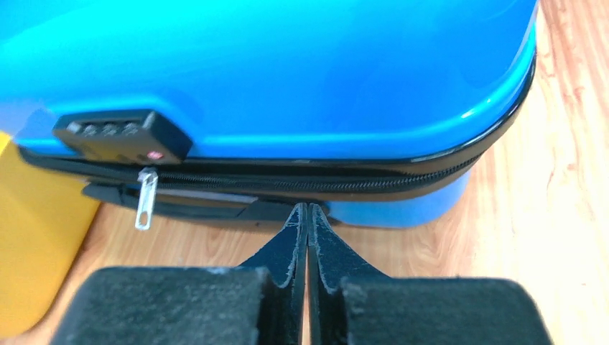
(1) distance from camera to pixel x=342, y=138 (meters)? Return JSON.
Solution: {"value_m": 0.138}
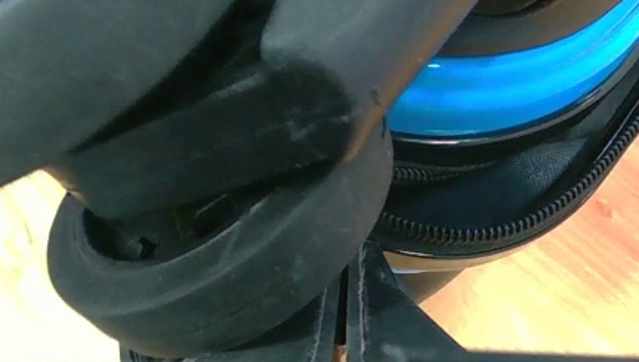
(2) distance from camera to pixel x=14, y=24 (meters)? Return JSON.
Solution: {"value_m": 0.057}
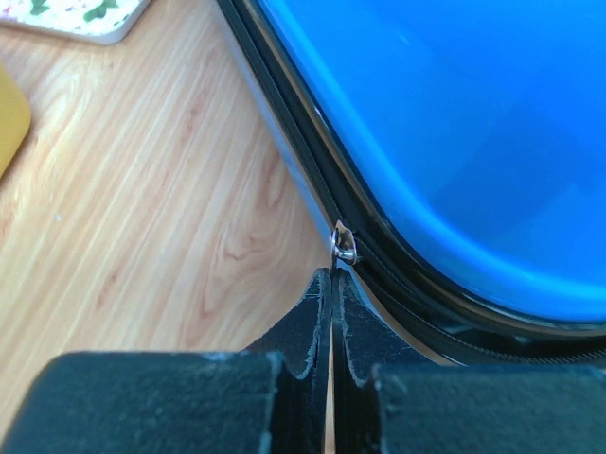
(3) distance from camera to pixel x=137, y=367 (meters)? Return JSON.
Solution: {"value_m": 0.034}
